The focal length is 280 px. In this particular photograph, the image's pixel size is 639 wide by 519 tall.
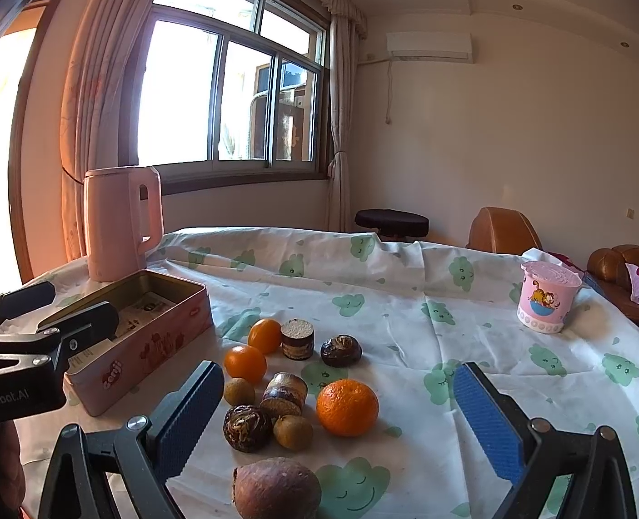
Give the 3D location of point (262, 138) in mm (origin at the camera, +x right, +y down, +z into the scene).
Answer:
(-416, -876, 1848)

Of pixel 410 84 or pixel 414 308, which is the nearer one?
pixel 414 308

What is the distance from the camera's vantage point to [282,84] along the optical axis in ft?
5.940

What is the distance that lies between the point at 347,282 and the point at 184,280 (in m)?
0.246

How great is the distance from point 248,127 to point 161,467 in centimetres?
196.7

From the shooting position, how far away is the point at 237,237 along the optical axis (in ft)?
1.705

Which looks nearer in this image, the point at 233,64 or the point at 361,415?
the point at 361,415

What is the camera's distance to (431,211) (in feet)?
7.697

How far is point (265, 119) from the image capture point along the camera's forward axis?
1814 millimetres

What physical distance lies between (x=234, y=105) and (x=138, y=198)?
1.415m

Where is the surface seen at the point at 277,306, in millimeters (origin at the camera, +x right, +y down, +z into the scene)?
(-54, 60, 354)

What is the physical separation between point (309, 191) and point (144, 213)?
1.407 meters

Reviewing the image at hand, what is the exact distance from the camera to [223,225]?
1592mm

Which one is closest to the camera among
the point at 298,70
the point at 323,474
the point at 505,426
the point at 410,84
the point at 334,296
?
the point at 505,426

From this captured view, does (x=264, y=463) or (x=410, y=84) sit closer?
(x=264, y=463)

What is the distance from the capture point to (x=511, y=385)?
20.9cm

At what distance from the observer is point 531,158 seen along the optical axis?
1.747 meters

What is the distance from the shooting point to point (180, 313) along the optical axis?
267 mm

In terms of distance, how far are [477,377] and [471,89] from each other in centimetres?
268.2

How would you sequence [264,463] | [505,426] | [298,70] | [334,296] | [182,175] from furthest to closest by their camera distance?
[298,70]
[182,175]
[334,296]
[264,463]
[505,426]

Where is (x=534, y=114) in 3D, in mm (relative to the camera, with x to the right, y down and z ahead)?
(1790, -1314, 1615)

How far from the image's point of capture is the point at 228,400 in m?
0.194

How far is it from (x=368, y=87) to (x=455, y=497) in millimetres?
2906
